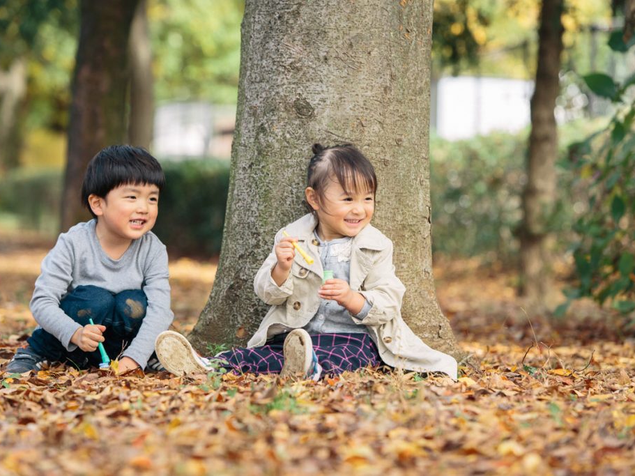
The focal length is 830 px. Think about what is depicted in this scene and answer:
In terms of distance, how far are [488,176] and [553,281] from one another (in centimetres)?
157

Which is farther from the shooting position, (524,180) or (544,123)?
(524,180)

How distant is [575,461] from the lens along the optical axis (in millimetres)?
2513

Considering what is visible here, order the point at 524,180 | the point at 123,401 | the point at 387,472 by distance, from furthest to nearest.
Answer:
the point at 524,180 → the point at 123,401 → the point at 387,472

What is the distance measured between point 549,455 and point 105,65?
6.79m

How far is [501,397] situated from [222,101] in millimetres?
28420

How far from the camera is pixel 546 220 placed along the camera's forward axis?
7.54m

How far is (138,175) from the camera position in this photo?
3.77m

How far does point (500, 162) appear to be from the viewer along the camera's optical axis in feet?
33.6

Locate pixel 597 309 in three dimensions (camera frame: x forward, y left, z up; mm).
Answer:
(7217, -2430, -623)

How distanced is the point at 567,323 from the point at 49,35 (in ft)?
53.9

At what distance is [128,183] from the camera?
12.4 feet

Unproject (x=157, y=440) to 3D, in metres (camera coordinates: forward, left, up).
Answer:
(2.53, 0.49, -0.62)

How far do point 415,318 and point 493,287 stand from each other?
19.8ft

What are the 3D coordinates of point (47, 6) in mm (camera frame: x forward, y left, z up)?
(10657, 3506, 3001)

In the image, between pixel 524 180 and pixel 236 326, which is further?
pixel 524 180

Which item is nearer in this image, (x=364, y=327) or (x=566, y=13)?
(x=364, y=327)

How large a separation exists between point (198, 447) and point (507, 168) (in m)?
8.30

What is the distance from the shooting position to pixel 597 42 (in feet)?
35.2

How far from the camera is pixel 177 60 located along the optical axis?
24055 millimetres

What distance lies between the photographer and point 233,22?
2334 centimetres

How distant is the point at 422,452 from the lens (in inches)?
99.3

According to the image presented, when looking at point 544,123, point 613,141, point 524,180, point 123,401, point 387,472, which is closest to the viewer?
point 387,472
